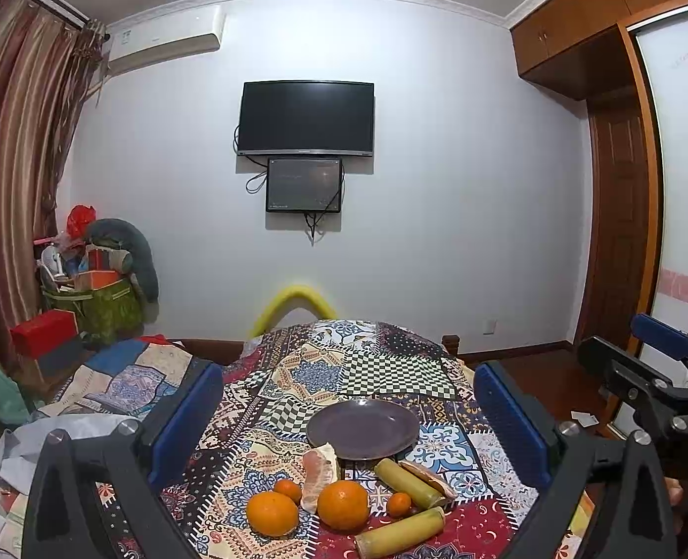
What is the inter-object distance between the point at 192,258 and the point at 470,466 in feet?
5.500

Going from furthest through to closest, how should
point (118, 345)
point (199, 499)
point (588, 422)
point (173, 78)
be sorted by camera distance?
point (173, 78) > point (588, 422) > point (118, 345) > point (199, 499)

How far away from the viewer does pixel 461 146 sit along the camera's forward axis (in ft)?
5.245

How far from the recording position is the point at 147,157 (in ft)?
4.757

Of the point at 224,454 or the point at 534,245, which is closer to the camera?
the point at 224,454

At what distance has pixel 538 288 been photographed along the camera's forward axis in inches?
72.86

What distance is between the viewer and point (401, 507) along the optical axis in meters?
0.293

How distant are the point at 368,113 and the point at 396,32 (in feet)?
2.200

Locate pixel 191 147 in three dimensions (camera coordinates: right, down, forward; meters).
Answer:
(-0.882, -0.756, 1.473)

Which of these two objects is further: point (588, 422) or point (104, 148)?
point (104, 148)

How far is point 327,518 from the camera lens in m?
0.268

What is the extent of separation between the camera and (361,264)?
1.702 metres

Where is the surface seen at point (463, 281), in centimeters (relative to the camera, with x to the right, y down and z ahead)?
(73.7, 1.1, 177.8)

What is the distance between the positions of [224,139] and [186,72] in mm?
583

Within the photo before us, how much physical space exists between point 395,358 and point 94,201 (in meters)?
2.026

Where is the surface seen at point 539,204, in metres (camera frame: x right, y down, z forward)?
(1.322, -0.510, 1.711)

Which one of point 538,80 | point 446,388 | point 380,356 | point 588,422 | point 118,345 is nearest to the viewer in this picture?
point 446,388

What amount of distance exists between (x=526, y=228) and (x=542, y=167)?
1.514 ft

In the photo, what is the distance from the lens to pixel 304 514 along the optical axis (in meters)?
0.299

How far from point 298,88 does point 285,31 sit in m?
0.477

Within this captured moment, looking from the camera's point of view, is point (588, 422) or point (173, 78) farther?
point (173, 78)

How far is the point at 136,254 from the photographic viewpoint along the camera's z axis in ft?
4.687

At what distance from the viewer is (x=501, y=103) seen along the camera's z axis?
1.552m
